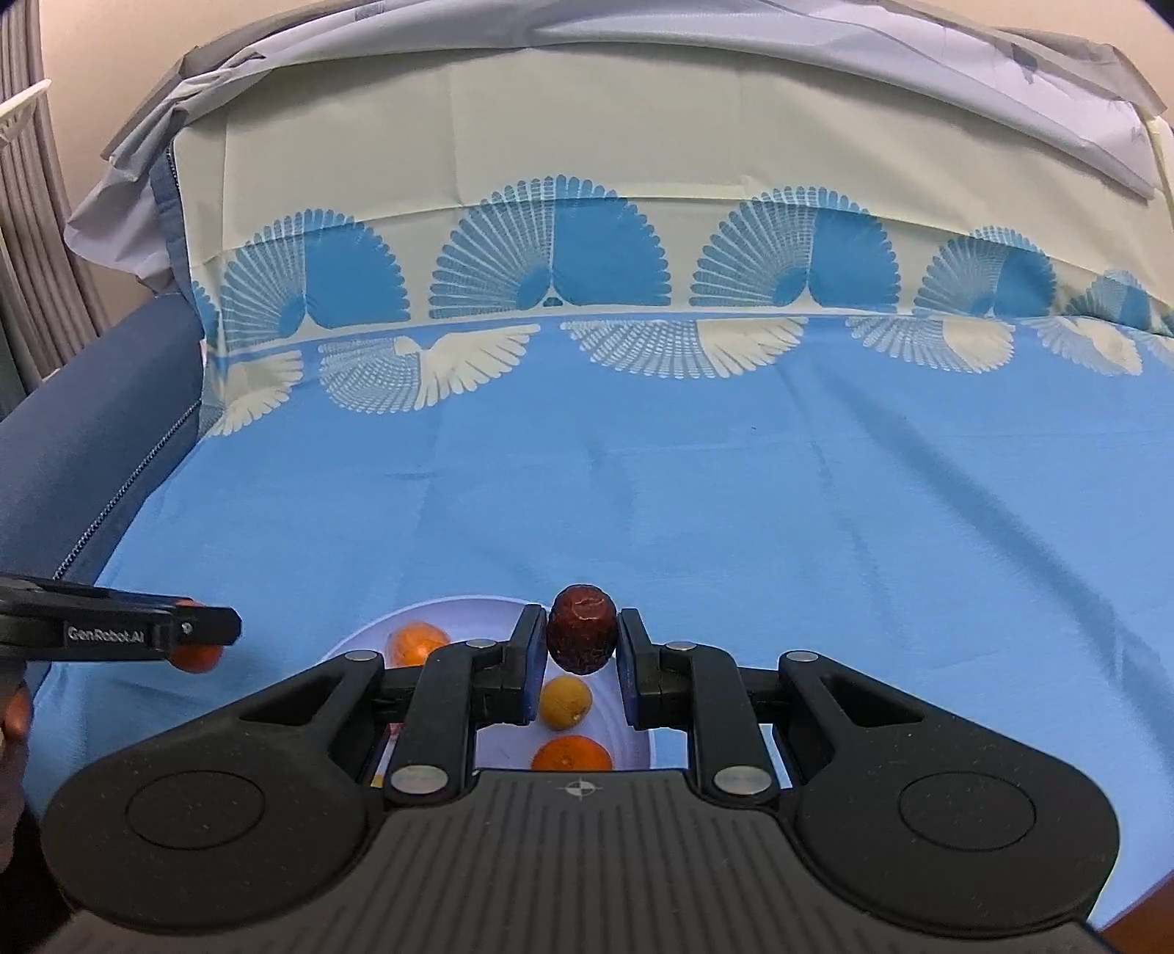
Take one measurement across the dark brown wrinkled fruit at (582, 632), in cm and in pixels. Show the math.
Real size ≈ 2.4 cm
Edge pixels: (582, 584), (582, 675)
Size in the image = 675 - 584 = 91 px
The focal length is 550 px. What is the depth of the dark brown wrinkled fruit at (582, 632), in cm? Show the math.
Distance = focal length · real size / size in the image = 550 · 2.4 / 91 = 14.5 cm
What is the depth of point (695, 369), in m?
0.513
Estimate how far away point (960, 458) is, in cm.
36.5
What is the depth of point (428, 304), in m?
0.597
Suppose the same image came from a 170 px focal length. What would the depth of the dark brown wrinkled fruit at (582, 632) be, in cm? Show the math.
Distance = focal length · real size / size in the image = 170 · 2.4 / 91 = 4.5 cm
